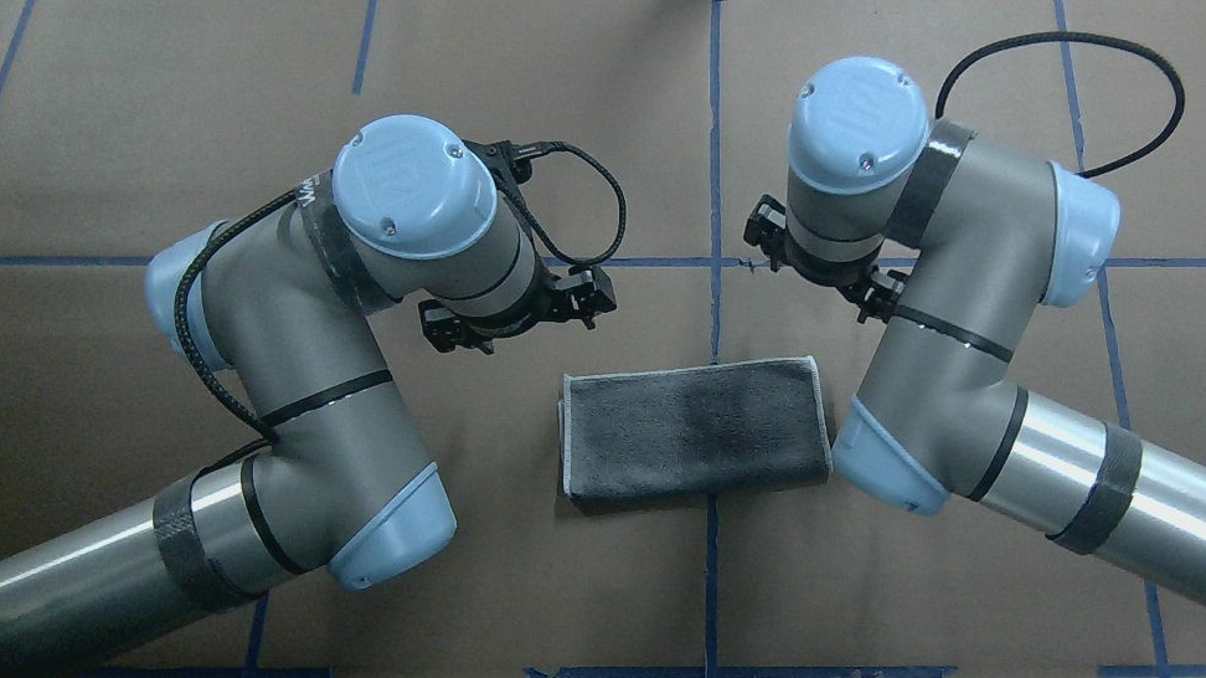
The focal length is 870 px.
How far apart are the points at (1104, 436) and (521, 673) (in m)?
0.53
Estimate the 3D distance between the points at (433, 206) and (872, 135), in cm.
23.7
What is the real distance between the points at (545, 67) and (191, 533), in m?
0.68
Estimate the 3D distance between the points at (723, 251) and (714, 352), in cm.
11.2
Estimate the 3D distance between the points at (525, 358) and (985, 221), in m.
0.51
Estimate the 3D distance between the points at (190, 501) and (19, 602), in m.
0.09
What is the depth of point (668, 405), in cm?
83.4
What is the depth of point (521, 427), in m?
0.83
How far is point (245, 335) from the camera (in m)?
0.47
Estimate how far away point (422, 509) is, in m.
0.50
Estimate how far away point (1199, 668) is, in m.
0.76
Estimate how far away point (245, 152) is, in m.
0.94
